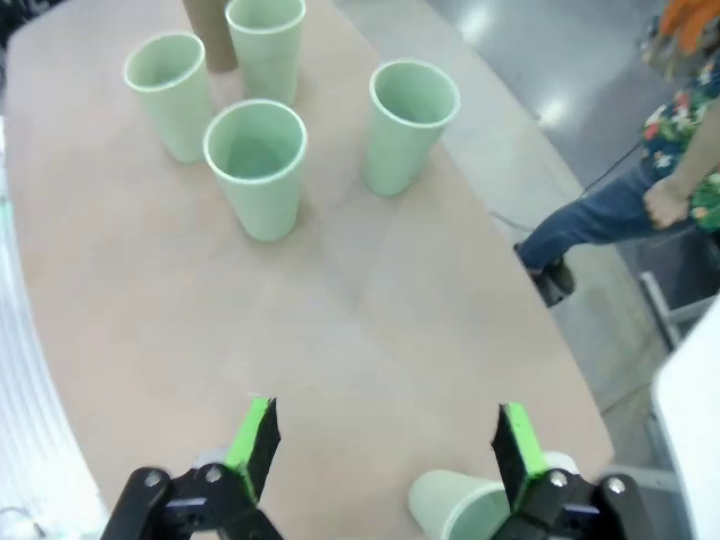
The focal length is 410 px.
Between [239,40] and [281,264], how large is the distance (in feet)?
0.86

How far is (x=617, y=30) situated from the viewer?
219.9 cm

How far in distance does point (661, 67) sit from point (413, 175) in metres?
3.07

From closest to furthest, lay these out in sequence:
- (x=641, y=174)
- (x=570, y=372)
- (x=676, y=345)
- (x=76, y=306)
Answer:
(x=76, y=306)
(x=570, y=372)
(x=641, y=174)
(x=676, y=345)

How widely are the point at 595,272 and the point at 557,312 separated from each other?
29.8 centimetres

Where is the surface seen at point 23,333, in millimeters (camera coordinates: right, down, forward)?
(-582, 103, 523)

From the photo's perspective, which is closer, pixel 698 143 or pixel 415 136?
pixel 415 136

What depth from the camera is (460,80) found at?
68.82 inches

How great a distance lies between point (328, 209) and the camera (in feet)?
1.63

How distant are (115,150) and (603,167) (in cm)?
203.1

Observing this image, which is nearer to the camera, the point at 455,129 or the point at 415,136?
the point at 415,136

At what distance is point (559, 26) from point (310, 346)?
2.66m

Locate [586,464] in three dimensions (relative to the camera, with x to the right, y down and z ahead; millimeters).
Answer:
(301, 254, 437)

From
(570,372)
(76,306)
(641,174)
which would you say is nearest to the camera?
(76,306)

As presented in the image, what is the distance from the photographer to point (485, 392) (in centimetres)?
45.2

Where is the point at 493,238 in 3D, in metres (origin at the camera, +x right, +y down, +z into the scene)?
(0.175, -0.042, 0.513)

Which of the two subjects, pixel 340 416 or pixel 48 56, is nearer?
pixel 340 416

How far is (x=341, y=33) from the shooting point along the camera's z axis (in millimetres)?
589

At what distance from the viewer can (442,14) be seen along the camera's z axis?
6.226 feet

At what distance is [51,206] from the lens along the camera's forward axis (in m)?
0.45

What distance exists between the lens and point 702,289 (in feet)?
5.34

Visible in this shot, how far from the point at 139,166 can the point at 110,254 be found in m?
0.13

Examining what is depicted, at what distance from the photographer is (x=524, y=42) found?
1929 millimetres
